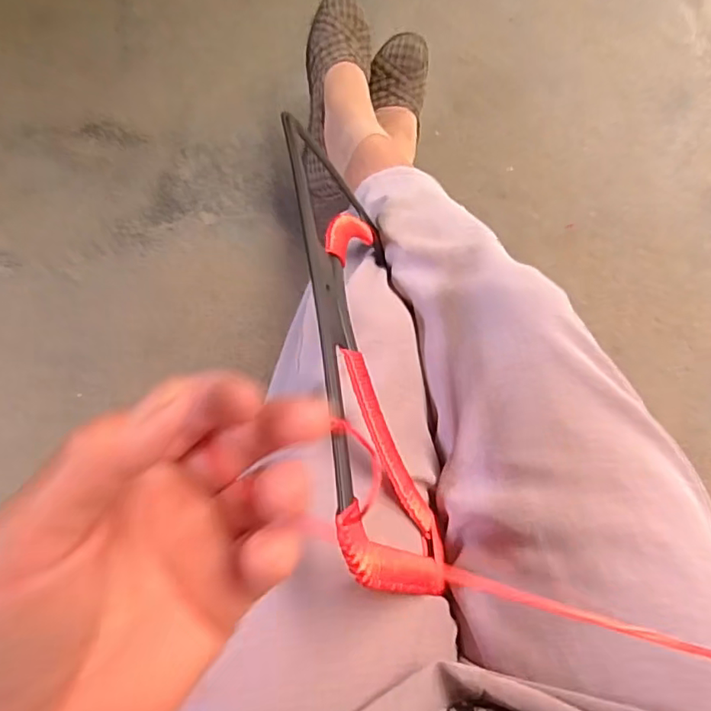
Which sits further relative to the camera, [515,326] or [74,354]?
[74,354]

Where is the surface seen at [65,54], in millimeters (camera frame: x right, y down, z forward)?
(-469, -486, 912)

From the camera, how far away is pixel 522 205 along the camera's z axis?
85.9 cm

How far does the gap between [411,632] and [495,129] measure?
789 millimetres

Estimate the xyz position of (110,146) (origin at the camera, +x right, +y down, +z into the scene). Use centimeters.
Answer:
(-38.1, -32.4, 87.7)

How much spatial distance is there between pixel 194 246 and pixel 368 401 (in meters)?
0.589

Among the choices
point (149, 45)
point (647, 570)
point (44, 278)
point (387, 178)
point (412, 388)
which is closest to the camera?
point (647, 570)

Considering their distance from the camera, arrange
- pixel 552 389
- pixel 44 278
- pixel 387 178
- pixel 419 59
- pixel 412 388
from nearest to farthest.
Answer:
1. pixel 552 389
2. pixel 412 388
3. pixel 387 178
4. pixel 419 59
5. pixel 44 278

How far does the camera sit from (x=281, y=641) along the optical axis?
0.292 m

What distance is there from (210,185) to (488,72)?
18.81 inches

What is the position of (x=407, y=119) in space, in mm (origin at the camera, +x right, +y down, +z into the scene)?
(70, -315, 753)

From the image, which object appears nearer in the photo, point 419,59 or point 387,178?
point 387,178

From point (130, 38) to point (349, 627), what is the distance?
97.8cm

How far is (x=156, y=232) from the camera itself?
2.757 ft

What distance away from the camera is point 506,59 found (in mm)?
914

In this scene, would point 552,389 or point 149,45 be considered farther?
point 149,45

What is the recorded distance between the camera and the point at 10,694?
142 mm

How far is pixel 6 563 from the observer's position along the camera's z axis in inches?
5.67

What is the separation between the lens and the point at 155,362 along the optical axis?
81.6 centimetres

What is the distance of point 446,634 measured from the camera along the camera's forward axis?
0.329 m

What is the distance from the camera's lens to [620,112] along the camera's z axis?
2.970ft

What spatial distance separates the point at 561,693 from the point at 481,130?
807 mm

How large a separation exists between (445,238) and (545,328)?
0.152 m
